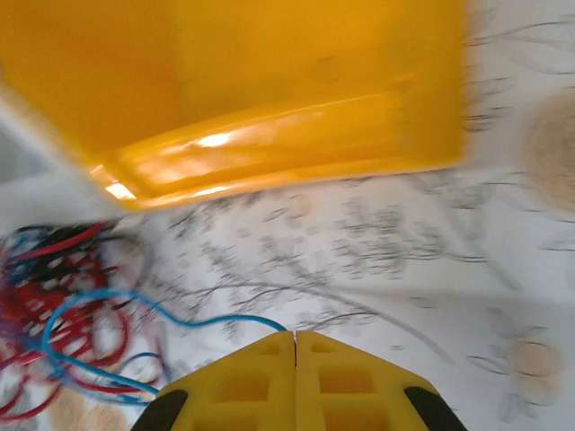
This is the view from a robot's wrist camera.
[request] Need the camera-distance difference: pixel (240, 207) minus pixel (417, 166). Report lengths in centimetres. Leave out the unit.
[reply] 3.8
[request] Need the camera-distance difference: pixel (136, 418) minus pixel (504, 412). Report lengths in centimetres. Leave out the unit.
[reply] 7.6
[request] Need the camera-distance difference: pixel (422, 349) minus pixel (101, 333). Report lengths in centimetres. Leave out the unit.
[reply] -7.5
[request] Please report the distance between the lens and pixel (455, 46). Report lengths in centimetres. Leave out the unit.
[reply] 11.0
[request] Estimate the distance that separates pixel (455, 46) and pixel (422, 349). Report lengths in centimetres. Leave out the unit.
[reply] 10.2
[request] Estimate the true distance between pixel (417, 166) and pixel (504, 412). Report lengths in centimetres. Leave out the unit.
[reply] 8.4
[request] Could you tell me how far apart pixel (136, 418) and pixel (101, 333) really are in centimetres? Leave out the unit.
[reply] 5.0
